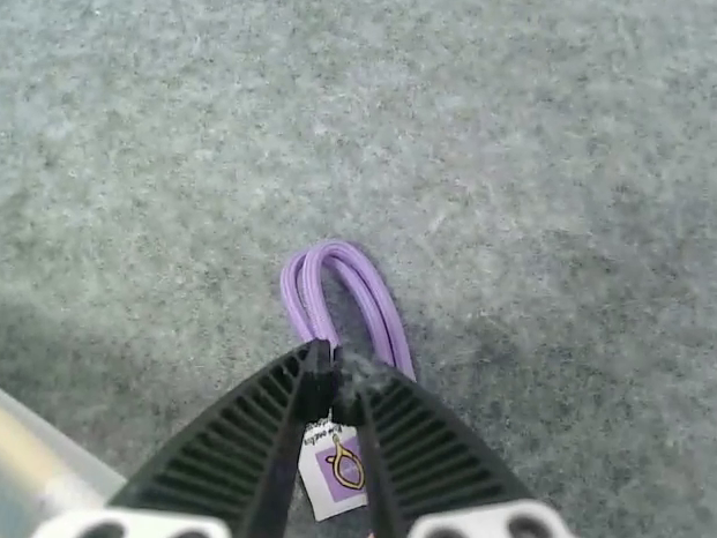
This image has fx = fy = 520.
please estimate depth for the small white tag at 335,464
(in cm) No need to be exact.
The camera is separated from the small white tag at 335,464 by 15 centimeters.
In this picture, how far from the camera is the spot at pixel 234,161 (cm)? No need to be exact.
The spot at pixel 234,161 is at a depth of 19 centimeters.
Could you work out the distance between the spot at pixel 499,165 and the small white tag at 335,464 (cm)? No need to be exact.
A straight line from the spot at pixel 499,165 to the small white tag at 335,464 would be 12 centimeters long.
